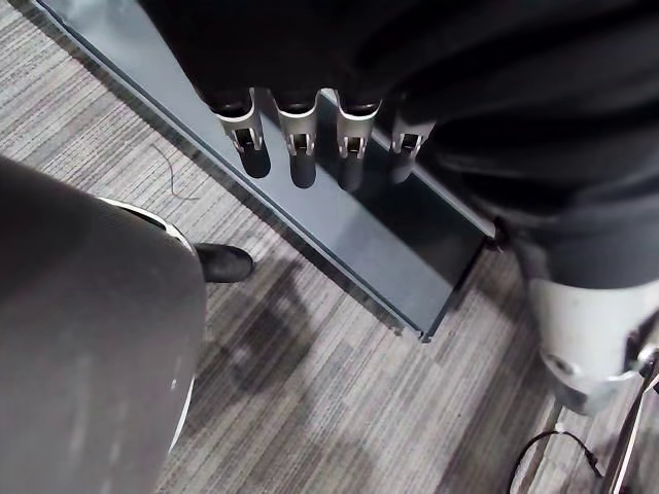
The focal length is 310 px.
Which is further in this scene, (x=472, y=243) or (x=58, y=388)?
(x=472, y=243)

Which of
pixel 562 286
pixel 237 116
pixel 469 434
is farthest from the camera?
pixel 469 434

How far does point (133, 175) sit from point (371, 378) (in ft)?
1.901

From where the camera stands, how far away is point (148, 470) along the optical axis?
0.165 m

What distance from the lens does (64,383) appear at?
11.9 centimetres

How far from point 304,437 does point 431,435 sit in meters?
0.265

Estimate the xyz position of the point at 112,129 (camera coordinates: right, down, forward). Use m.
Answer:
(-0.395, -0.223, 0.546)

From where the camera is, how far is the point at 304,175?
0.162 meters

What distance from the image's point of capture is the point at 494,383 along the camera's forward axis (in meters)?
0.699

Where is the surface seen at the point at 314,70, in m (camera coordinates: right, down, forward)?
(-0.006, -0.045, 0.076)

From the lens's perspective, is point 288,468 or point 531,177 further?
point 288,468

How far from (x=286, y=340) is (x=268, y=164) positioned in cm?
48.4

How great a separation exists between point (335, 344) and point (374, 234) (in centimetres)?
23.6

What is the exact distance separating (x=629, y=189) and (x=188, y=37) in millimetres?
99

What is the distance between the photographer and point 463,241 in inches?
22.54

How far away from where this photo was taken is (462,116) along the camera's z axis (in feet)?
0.231

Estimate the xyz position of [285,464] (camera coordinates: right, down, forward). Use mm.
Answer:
(-93, 370, 554)

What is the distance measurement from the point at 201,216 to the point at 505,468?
827 mm

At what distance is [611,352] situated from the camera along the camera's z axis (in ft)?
0.335

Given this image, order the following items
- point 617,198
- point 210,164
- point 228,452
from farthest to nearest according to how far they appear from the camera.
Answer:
point 210,164, point 228,452, point 617,198

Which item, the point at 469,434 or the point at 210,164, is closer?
the point at 210,164

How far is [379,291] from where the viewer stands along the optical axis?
1.693ft

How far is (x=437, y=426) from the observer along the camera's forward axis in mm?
645
